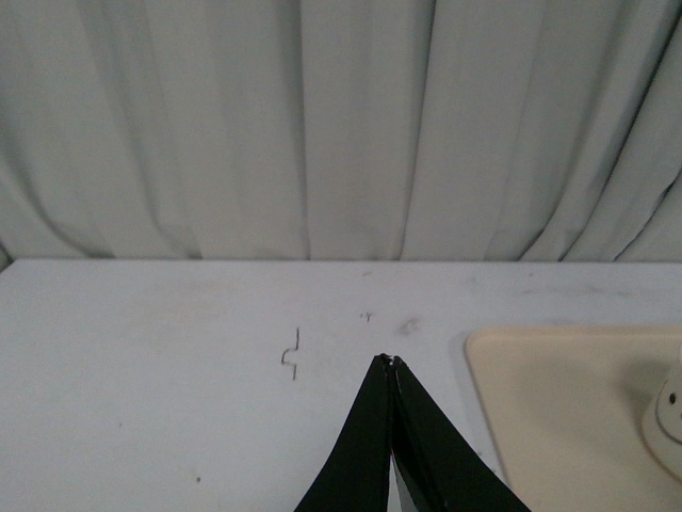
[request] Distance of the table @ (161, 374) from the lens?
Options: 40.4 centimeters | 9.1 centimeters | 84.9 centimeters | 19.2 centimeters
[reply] 40.4 centimeters
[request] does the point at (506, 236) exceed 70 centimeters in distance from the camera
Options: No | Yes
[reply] No
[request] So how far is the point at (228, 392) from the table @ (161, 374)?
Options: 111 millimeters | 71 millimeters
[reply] 71 millimeters
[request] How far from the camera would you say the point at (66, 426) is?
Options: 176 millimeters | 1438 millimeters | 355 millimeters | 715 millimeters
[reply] 355 millimeters
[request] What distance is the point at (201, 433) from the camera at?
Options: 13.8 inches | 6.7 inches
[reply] 13.8 inches
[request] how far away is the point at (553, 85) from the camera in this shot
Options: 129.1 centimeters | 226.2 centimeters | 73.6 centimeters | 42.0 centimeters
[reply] 42.0 centimeters
